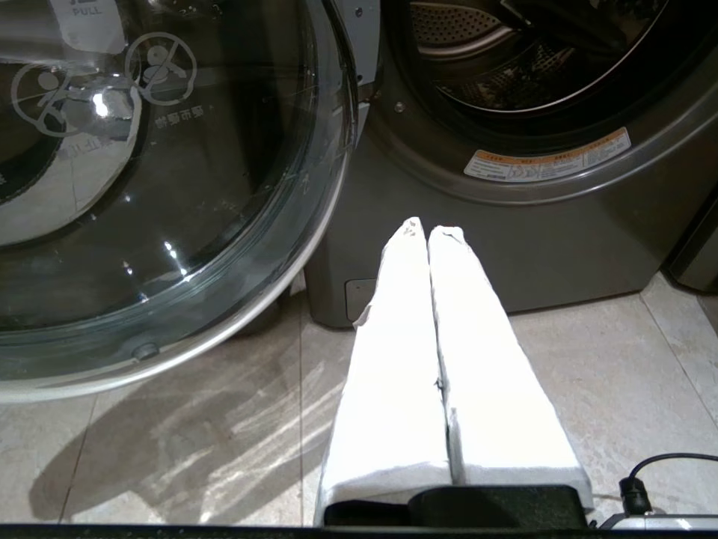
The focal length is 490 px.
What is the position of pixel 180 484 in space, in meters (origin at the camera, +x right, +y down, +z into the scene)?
(-0.261, 0.315, 0.722)

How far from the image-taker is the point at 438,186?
2.133 feet

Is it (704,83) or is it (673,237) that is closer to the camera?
(704,83)

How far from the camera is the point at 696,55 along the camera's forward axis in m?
0.596

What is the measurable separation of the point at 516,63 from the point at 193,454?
0.958 metres

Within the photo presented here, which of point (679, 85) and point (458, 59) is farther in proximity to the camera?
point (458, 59)

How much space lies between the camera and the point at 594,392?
2.616 feet

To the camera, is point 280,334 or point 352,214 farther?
point 280,334

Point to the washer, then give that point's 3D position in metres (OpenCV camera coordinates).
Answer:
[575,224], at (0.332, -0.070, 0.737)

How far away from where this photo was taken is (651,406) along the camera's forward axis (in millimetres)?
779

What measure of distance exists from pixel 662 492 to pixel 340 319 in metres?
0.558

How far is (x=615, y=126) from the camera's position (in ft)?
2.162

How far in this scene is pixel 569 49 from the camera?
939mm

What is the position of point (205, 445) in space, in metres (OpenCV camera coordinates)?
(-0.235, 0.269, 0.758)

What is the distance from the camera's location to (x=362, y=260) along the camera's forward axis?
738mm

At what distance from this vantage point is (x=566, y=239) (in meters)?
0.760

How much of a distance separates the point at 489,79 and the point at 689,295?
593mm

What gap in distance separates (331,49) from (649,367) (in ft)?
2.487
